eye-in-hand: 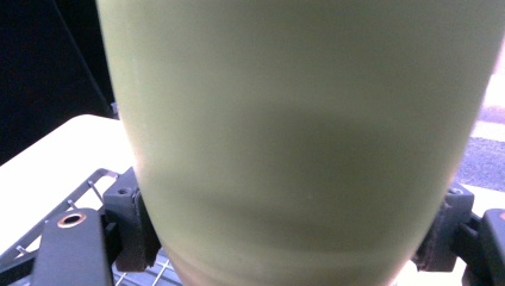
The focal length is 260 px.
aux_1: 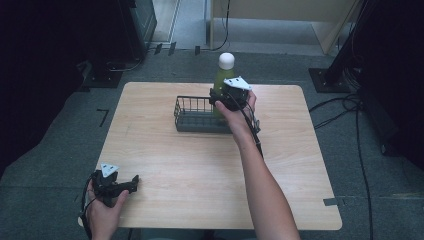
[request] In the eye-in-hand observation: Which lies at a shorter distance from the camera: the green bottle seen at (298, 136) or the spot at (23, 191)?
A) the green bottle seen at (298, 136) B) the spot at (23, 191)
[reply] A
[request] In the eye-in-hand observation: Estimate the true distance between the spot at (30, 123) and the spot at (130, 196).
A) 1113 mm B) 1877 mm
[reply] A
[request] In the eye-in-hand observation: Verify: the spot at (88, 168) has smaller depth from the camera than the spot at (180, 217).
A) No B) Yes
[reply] A
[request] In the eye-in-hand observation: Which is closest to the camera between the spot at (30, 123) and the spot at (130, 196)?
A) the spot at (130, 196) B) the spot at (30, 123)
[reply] A
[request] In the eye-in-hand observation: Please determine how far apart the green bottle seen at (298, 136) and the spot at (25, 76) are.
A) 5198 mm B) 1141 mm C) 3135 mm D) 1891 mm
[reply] B
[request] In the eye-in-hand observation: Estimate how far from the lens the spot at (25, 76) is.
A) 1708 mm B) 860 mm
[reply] B
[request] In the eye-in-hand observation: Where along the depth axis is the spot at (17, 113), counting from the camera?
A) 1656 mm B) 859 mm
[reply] B
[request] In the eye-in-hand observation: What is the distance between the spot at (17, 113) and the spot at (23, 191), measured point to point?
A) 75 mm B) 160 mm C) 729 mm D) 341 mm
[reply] C
